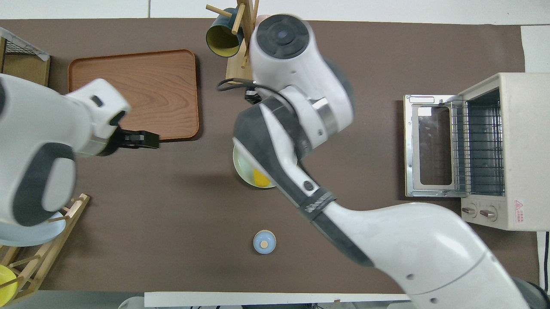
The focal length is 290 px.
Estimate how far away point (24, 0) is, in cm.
89.5
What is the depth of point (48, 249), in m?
0.789
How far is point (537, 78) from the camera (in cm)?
66.9
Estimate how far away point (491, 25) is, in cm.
88.1
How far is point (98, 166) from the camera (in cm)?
84.4
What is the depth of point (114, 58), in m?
0.875
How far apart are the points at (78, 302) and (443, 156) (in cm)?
186.6
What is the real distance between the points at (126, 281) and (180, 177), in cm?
31.9
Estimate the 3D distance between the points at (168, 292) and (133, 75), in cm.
63.1
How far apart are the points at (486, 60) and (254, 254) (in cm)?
89.0
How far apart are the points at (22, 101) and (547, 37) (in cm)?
127.0
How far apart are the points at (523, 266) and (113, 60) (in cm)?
132.2
